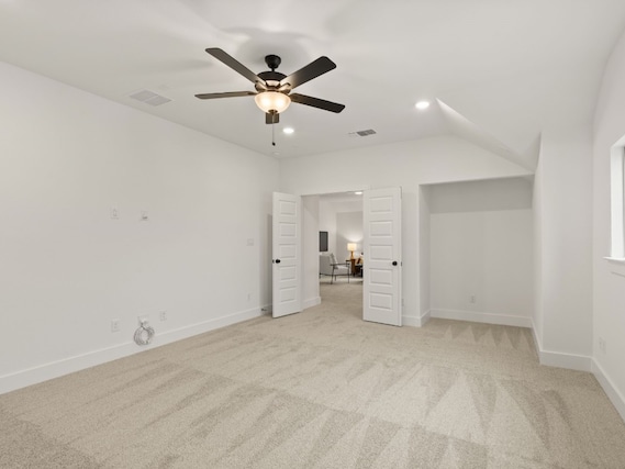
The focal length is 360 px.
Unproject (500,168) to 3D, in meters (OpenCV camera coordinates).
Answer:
(2.53, -0.89, 4.75)

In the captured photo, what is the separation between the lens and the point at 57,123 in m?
3.64

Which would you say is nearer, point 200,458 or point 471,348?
point 200,458

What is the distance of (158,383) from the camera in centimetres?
331

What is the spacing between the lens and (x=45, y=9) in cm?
258

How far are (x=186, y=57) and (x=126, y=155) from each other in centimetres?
163

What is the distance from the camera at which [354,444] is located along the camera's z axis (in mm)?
2324

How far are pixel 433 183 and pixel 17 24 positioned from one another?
15.8ft

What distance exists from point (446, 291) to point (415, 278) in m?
0.85

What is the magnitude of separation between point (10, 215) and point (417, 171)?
4.82 metres

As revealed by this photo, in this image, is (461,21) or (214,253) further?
(214,253)

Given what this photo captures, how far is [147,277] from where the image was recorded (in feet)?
14.5

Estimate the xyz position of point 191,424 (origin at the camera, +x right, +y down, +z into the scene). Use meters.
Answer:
(-0.86, 1.36, 2.60)

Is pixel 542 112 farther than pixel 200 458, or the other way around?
pixel 542 112

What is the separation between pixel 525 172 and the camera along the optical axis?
4.61m

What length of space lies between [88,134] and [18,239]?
1.26m

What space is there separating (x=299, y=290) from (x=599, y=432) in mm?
4550

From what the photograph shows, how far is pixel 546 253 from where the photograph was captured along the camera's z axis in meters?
3.64

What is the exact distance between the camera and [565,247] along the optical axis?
3547 millimetres

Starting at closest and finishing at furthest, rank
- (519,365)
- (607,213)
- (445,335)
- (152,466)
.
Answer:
(152,466), (607,213), (519,365), (445,335)

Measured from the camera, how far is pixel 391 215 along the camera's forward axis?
541cm

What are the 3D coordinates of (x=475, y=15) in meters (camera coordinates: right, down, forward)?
(1.14, -1.53, 2.48)

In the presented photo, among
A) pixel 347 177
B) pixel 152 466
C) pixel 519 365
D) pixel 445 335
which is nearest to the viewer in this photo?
pixel 152 466
